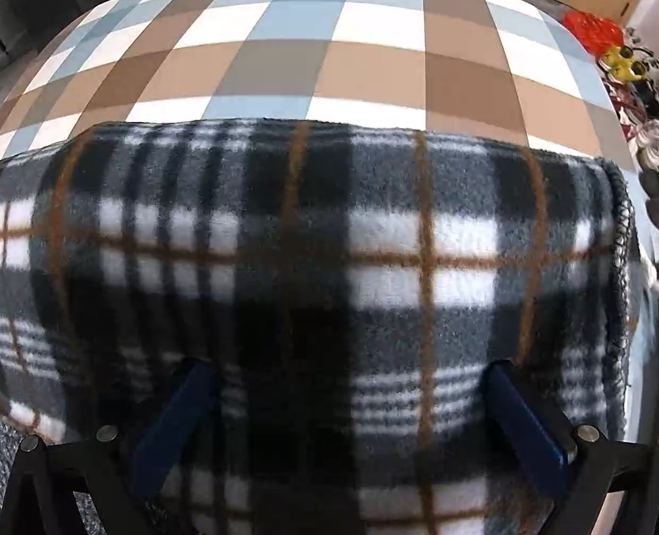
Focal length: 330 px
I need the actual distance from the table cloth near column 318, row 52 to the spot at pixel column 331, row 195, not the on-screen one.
Straight line: 5.9in.
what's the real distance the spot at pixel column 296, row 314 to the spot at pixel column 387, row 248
About 1.2in apart.
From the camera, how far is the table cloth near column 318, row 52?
It's roughly 7.1in from the lens.
